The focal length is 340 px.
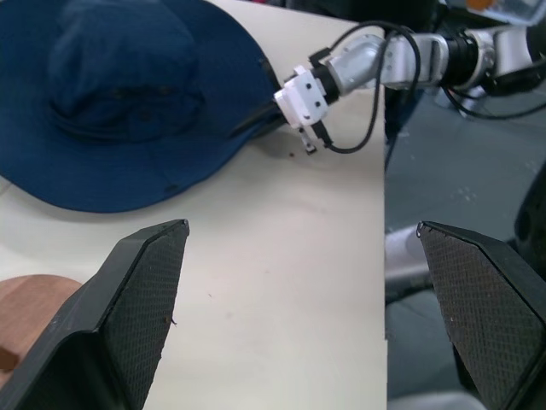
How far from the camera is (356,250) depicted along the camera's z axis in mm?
329

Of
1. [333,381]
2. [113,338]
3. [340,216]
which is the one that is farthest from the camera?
[340,216]

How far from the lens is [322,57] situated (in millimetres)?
374

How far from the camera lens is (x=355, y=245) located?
334 mm

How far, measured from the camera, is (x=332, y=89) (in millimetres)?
357

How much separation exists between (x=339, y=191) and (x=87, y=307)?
33.4 cm

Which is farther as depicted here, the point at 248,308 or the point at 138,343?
the point at 248,308

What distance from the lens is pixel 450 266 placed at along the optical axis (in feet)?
0.275

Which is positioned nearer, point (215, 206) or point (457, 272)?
point (457, 272)

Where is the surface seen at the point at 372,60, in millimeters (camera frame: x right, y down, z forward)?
(106, -157, 353)

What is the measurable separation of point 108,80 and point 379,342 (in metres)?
0.349

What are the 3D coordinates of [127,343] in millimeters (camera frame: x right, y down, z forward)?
(-28, 26, 64)

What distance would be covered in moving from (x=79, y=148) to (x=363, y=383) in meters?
0.349

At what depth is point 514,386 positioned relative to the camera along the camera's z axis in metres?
0.061

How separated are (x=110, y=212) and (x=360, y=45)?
12.10 inches

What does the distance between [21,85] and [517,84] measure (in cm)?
54.4

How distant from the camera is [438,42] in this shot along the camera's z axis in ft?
1.170

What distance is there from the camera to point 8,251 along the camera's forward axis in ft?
0.931

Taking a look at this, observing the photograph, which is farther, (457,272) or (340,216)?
(340,216)

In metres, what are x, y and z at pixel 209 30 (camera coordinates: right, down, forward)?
(-0.092, -0.256, 0.478)

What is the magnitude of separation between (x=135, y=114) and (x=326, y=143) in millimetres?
207

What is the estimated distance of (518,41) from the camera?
35.1 cm

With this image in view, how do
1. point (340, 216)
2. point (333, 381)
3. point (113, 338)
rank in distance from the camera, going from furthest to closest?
point (340, 216) > point (333, 381) > point (113, 338)
